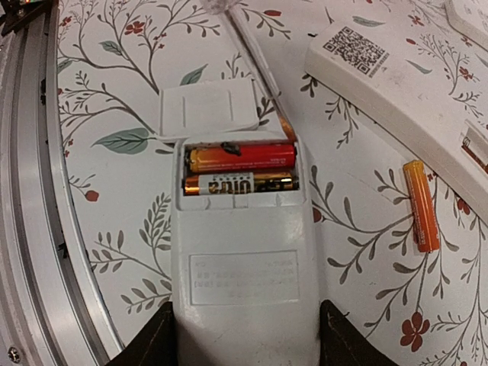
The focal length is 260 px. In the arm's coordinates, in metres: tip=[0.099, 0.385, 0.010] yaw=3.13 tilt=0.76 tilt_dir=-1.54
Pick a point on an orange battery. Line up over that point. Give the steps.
Orange battery: at (424, 213)
Spot straight below the gripper: (248, 314)
Error right in the image ≈ 0.081 m
Error up in the image ≈ 0.035 m
Image right, in the arm's axes = (cos(yaw), sin(yaw)) = (cos(3.13), sin(3.13)) = (-1.000, 0.012)
Image up, in the arm's axes = (-sin(yaw), cos(yaw)) = (-0.012, -1.000)
Move = error right × image right + error up × image up = 0.081 × (-1.000, 0.012) + 0.035 × (-0.012, -1.000) = (-0.081, -0.034) m
Target = tip + move = (0.099, 0.385) + (-0.081, -0.034) = (0.018, 0.351) m
Distance to move = √((-0.081)² + (-0.034)²) = 0.088 m
Lined up to begin with (within 0.02 m)? 0.088 ≥ 0.02, so no
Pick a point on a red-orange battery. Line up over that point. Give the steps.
Red-orange battery: at (231, 156)
Spot straight below the gripper: (248, 314)
Error right in the image ≈ -0.005 m
Error up in the image ≈ 0.061 m
Image right, in the arm's axes = (cos(yaw), sin(yaw)) = (cos(3.13), sin(3.13)) = (-1.000, 0.012)
Image up, in the arm's axes = (-sin(yaw), cos(yaw)) = (-0.012, -1.000)
Move = error right × image right + error up × image up = -0.005 × (-1.000, 0.012) + 0.061 × (-0.012, -1.000) = (0.004, -0.061) m
Target = tip + move = (0.099, 0.385) + (0.004, -0.061) = (0.103, 0.324) m
Distance to move = √(0.004² + (-0.061)²) = 0.061 m
Lined up to begin with (within 0.02 m)? 0.061 ≥ 0.02, so no
